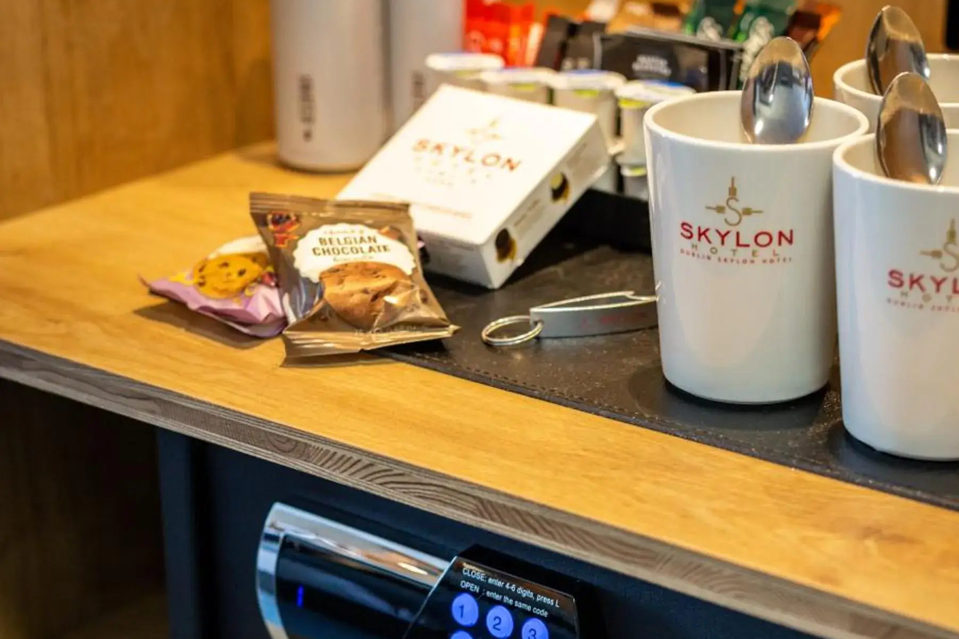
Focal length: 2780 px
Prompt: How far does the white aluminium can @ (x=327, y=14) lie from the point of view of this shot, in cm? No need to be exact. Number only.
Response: 137

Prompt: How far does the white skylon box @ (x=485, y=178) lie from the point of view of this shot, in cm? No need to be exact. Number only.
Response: 122

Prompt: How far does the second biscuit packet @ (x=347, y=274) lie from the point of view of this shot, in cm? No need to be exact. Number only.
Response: 116

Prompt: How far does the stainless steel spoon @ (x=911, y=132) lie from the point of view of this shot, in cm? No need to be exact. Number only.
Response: 104

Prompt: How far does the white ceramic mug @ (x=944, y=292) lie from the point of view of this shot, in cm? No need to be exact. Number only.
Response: 100

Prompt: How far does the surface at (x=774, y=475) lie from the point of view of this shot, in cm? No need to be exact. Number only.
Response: 104

